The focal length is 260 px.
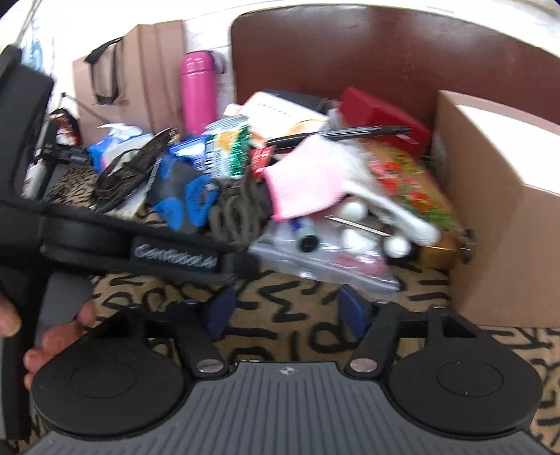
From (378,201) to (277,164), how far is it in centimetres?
9.3

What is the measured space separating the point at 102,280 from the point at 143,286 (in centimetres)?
5.7

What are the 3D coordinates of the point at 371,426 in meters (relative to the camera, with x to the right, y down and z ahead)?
(0.016, 0.038, 0.037)

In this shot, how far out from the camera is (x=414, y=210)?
0.495 feet

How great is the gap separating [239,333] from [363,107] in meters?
0.217

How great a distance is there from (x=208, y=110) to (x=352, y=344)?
43.5 cm

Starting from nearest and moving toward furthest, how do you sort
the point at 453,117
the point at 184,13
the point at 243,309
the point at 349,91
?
1. the point at 243,309
2. the point at 453,117
3. the point at 349,91
4. the point at 184,13

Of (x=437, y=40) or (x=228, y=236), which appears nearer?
(x=228, y=236)

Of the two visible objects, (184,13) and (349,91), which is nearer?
(349,91)

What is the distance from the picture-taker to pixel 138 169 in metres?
0.312

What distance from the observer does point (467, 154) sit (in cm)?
17.1

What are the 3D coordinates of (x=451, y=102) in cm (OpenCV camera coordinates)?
(17.7, -13.4, 21.8)

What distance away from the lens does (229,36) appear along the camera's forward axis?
362 mm

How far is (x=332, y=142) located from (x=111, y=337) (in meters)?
0.201

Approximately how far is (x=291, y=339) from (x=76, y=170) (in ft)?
2.086

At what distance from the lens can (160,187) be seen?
28.0 cm

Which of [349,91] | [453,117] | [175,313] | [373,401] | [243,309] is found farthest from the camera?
[349,91]

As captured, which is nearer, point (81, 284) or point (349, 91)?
point (81, 284)

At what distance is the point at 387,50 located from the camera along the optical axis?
290 millimetres

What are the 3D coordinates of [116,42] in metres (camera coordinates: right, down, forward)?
(-0.342, -0.369, 0.339)

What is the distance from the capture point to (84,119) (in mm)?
470

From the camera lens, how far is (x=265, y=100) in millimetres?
288

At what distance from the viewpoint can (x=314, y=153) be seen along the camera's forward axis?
0.197 meters
